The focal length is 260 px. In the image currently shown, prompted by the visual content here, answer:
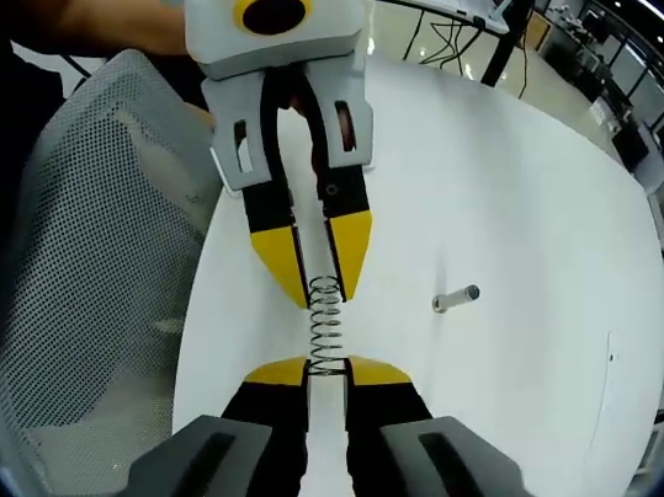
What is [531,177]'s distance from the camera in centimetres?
28.6

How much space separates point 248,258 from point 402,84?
336mm

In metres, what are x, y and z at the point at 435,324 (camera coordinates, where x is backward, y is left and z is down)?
(-0.213, -0.092, 0.067)

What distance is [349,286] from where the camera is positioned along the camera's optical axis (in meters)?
0.131

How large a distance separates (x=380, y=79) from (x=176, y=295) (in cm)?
40.2

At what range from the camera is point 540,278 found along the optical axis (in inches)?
9.18

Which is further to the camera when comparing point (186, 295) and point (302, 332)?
point (186, 295)

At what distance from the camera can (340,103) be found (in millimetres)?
113

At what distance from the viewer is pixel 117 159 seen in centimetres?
15.2

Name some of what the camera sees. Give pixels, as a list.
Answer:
- spring (325, 321)

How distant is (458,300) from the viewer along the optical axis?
179 millimetres

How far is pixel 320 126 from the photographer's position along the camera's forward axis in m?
0.117

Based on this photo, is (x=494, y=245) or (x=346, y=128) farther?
(x=494, y=245)

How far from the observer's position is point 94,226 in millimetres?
144

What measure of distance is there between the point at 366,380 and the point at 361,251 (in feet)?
0.207

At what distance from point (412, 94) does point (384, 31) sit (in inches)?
73.77

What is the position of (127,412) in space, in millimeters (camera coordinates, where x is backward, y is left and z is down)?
(-158, 199, 165)

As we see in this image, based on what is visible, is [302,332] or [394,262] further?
[394,262]
